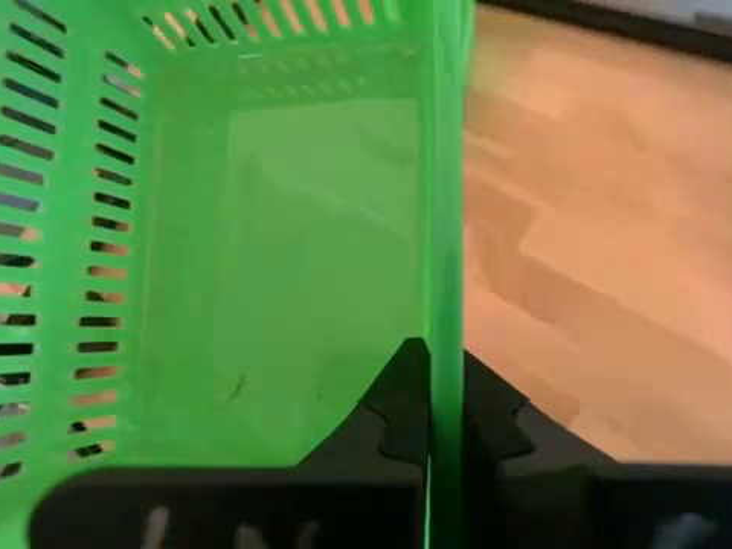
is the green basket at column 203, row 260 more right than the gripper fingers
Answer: no
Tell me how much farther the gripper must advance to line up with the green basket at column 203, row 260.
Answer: 8.6cm
